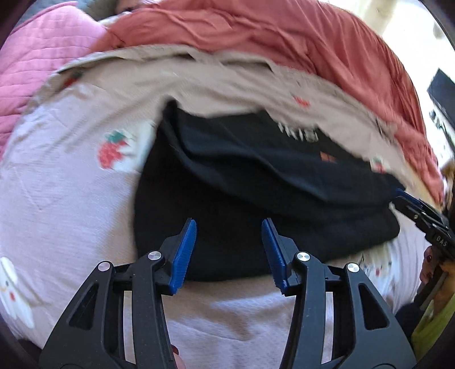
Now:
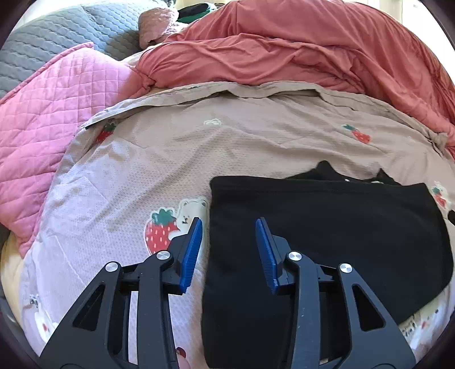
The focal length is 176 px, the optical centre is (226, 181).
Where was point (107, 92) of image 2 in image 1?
[80, 46]
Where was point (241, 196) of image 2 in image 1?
[184, 117]
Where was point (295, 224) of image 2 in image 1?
[228, 139]
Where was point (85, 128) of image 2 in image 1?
[58, 73]
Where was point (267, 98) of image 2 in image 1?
[221, 64]
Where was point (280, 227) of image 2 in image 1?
[216, 139]
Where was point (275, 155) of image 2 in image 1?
[218, 100]
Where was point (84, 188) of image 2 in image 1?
[48, 123]
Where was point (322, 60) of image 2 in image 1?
[279, 41]
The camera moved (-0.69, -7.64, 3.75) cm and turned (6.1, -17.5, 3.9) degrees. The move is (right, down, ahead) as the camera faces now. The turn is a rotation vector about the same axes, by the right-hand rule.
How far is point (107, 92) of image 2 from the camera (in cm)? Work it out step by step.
In image 1: (80, 46)
Lens distortion: too large to triangulate
Estimated depth ≈ 38.2 cm
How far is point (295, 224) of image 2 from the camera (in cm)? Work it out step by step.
In image 1: (228, 139)
Lens distortion: too large to triangulate
Estimated depth ≈ 16.8 cm
